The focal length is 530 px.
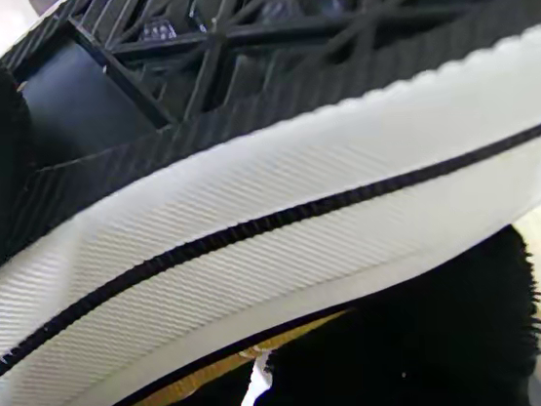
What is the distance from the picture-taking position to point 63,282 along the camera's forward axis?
0.246ft

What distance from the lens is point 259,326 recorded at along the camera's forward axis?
0.285ft

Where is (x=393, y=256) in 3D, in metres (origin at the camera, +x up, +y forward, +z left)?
(-0.008, 0.086, -0.017)

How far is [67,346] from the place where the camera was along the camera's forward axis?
3.15 inches

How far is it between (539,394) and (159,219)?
1.595ft

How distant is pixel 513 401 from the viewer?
0.116 metres

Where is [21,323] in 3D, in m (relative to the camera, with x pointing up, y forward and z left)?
(-0.019, 0.076, 0.038)

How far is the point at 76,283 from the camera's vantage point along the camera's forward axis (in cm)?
7.6

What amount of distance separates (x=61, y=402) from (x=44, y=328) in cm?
1.6

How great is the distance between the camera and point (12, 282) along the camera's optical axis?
0.073 m

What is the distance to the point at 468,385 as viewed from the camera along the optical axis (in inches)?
4.59

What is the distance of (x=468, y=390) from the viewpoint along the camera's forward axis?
117 millimetres

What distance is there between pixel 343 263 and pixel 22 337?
0.050m

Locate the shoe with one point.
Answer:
[293,166]
